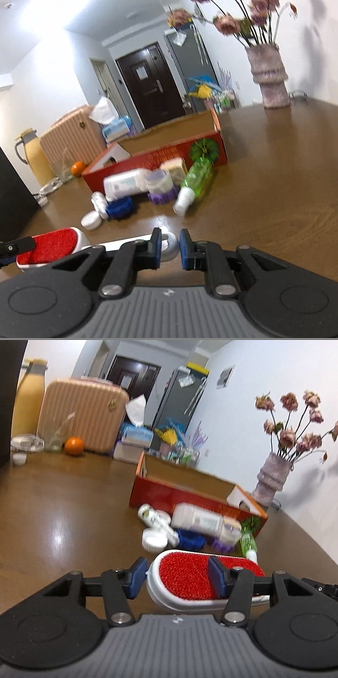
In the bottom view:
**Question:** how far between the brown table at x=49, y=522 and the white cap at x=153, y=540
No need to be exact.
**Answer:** Just about 17 centimetres.

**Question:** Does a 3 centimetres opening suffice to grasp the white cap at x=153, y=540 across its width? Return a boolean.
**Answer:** false

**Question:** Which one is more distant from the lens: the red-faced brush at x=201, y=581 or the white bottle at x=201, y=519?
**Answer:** It would be the white bottle.

